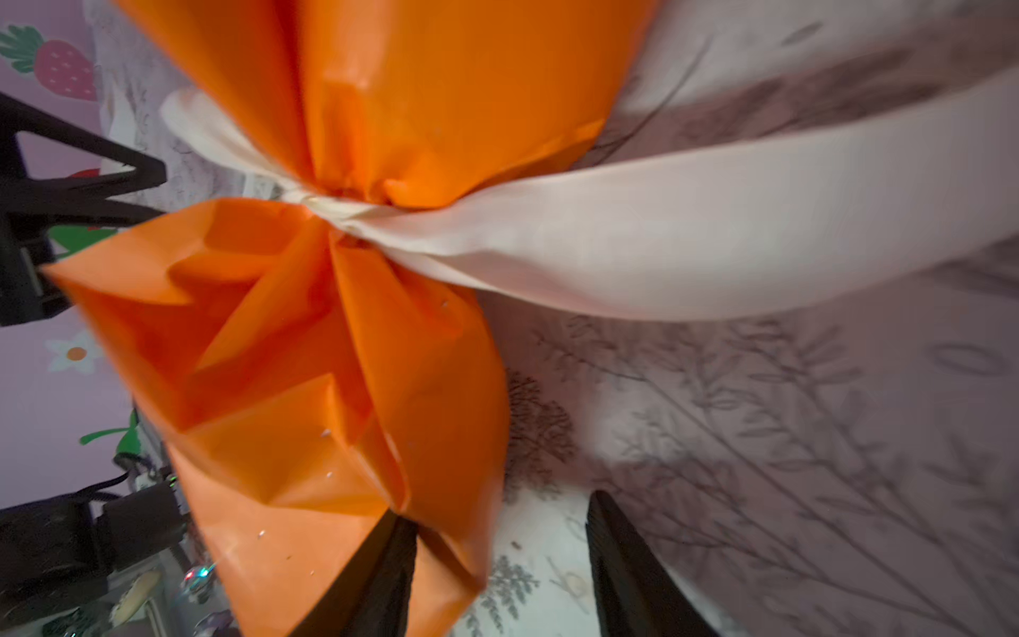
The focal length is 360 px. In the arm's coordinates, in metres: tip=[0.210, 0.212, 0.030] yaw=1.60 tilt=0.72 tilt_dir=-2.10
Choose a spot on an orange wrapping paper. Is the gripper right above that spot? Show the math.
Orange wrapping paper: pixel (377, 85)
Where the gripper would land: (541, 475)
Error right in the image: about 0.004 m
Error up in the image: about 0.087 m
Image right, in the arm's axes = (cos(yaw), sin(yaw)) = (cos(1.60), sin(1.60)) = (-0.029, 1.000)
Image up, in the arm's axes = (-sin(yaw), cos(yaw)) = (-1.000, -0.029)
Move = error right * image right + error up * image up = 0.004 * (-0.029, 1.000) + 0.087 * (-1.000, -0.029) = (-0.087, 0.001) m
Target = tip + move = (0.210, 0.212) + (-0.087, 0.001) = (0.123, 0.213) m
Distance to move = sqrt((-0.087)^2 + 0.001^2) = 0.087 m
Lined up (within 0.02 m)? 0.087 >= 0.02, so no
